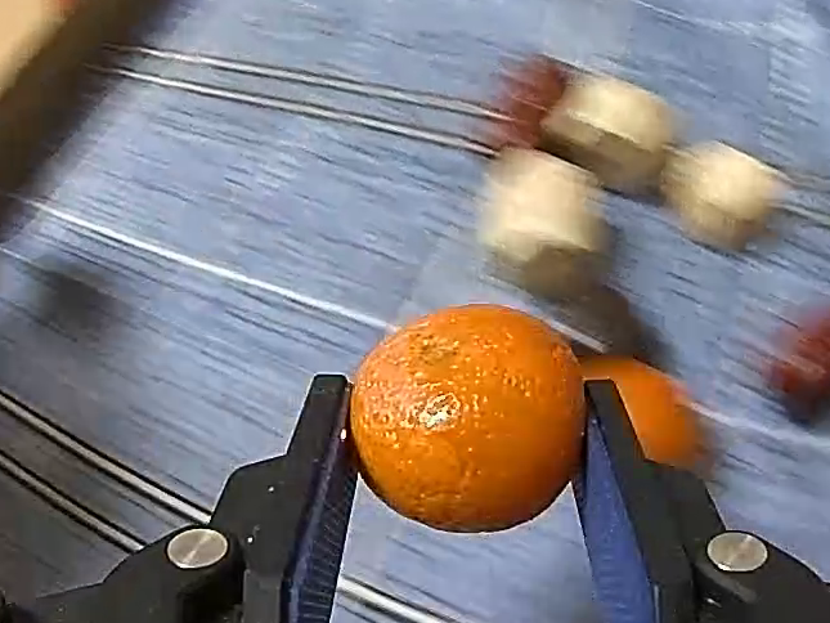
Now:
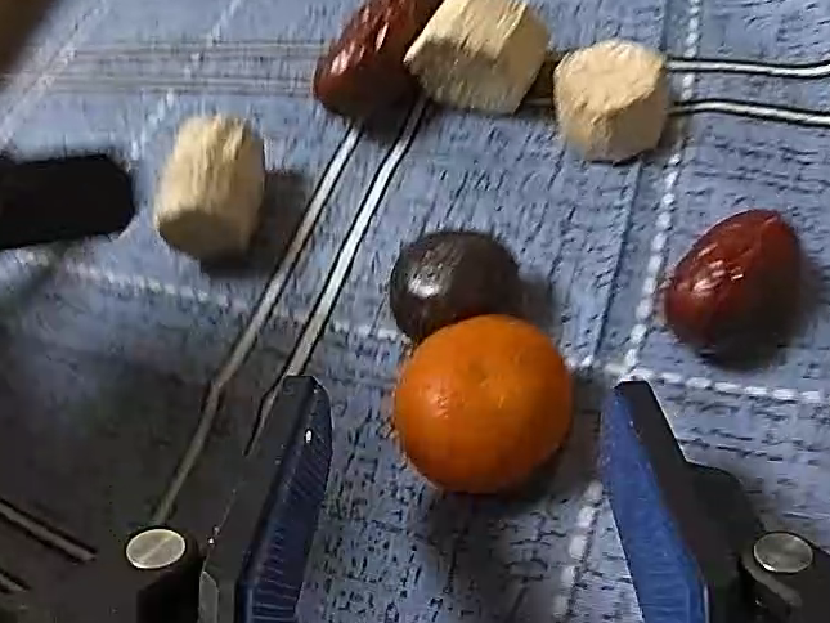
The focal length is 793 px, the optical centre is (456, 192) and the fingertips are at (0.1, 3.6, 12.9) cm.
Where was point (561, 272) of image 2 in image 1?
[675, 333]
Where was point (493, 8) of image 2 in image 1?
[622, 98]
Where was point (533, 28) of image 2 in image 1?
[657, 122]
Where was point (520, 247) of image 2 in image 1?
[641, 309]
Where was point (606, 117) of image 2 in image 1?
[714, 210]
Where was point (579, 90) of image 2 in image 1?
[690, 182]
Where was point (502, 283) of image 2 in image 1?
[624, 336]
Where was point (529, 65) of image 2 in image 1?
[652, 154]
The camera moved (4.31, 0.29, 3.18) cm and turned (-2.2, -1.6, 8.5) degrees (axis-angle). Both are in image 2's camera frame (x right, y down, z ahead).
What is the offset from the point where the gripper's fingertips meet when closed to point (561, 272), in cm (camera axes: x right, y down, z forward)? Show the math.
In image 1: (675, 333)
Lens distortion: small
Corrected for the turn = (675, 333) rotated by (2.2, 1.6, -8.5) degrees = (714, 267)
Parallax in x = 714 - 561 = 153 px
Pixels from centre = 714 - 456 = 258 px
Depth = (focal length × move right - pixels from centre × move ahead) / parallax = (793 × 4.31 - 258 × 3.18) / 153 = (3417.83 - 820.44) / 153 = 2597.39 / 153 = 17.0 cm
Right of the camera = (x - centre x) × depth / focal length = (561 - 456) × 17.0 / 793 = 2.3 cm
Down from the camera = (y - centre y) × depth / focal length = (272 - 192) × 17.0 / 793 = 1.7 cm
From the fingertips = (right, down, depth) - fingertips = (2.3, 1.7, 17.0) - (0.1, 3.6, 12.9) = (2.2, -1.9, 4.1) cm
Between the fingers? no
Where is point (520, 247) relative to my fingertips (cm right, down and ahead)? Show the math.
In image 1: (641, 309)
Lens distortion: small
Corrected for the turn = (641, 309) rotated by (2.2, 1.6, -8.5) degrees = (677, 249)
Parallax in x = 677 - 520 = 157 px
Pixels from centre = 677 - 456 = 221 px
Depth = (focal length × move right - pixels from centre × move ahead) / parallax = (793 × 4.31 - 221 × 3.18) / 157 = (3417.83 - 702.78) / 157 = 2715.05 / 157 = 17.3 cm
Right of the camera = (x - centre x) × depth / focal length = (520 - 456) × 17.3 / 793 = 1.4 cm
Down from the camera = (y - centre y) × depth / focal length = (247 - 192) × 17.3 / 793 = 1.2 cm
From the fingertips = (right, down, depth) - fingertips = (1.4, 1.2, 17.3) - (0.1, 3.6, 12.9) = (1.3, -2.4, 4.4) cm
Between the fingers? no
